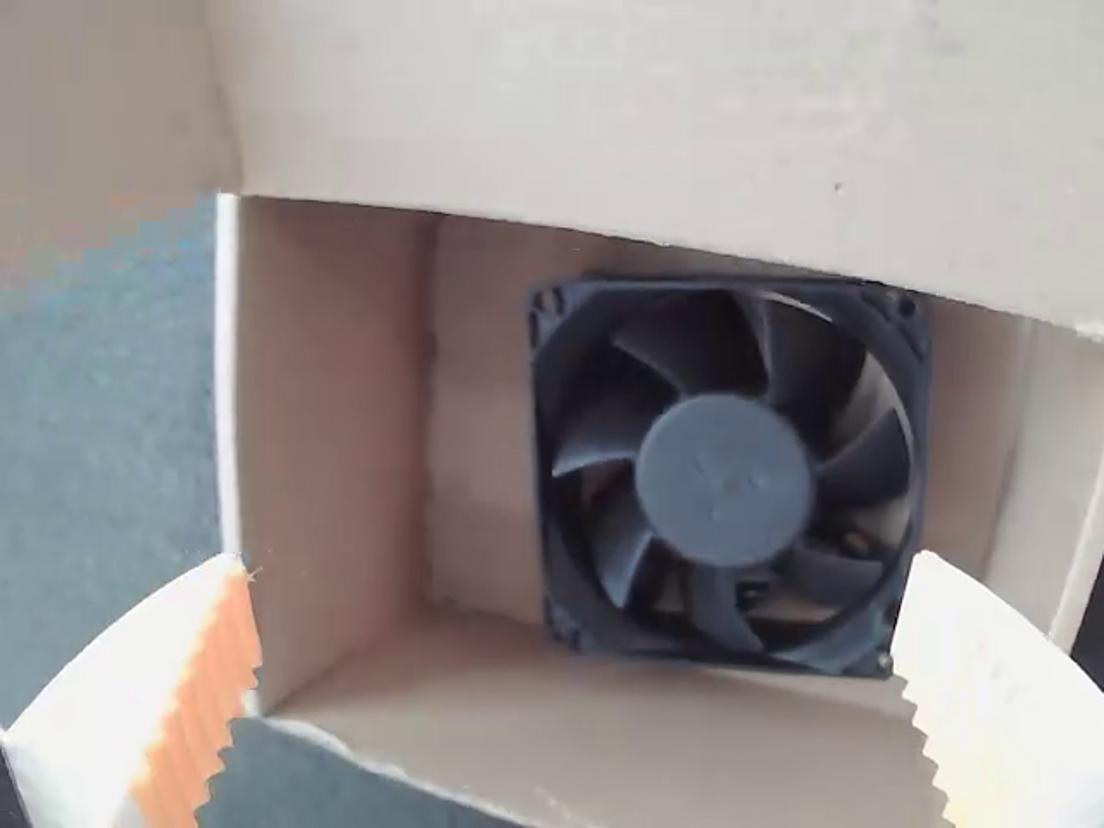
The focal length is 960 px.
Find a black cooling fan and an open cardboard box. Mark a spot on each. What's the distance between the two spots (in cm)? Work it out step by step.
Black cooling fan: pixel (727, 471), depth: about 21.7 cm
Open cardboard box: pixel (330, 501), depth: about 23.0 cm
Difference in the image plane: about 9.6 cm
Depth difference = 23.0 - 21.7 = 1.3 cm
Distance = sqrt(difference in the image plane^2 + depth difference^2) = sqrt(9.6^2 + 1.3^2) = 9.7 cm
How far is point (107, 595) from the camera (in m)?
0.35
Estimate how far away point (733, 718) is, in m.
0.24
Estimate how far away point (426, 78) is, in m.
0.15
